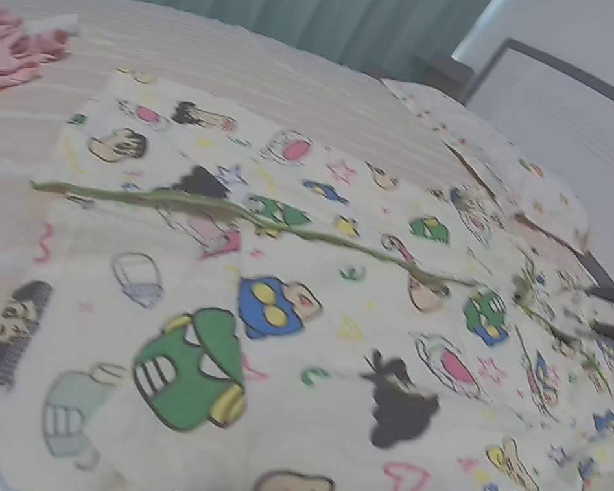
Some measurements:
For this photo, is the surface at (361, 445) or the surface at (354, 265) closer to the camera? the surface at (361, 445)
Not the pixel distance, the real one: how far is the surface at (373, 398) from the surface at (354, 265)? 0.101 m
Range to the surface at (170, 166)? 0.230 m
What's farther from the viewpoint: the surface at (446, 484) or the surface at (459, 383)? the surface at (459, 383)
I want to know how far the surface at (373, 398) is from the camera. 0.145 m
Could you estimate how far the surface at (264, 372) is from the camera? 0.139 m
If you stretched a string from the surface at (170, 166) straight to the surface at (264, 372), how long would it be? 0.162 m
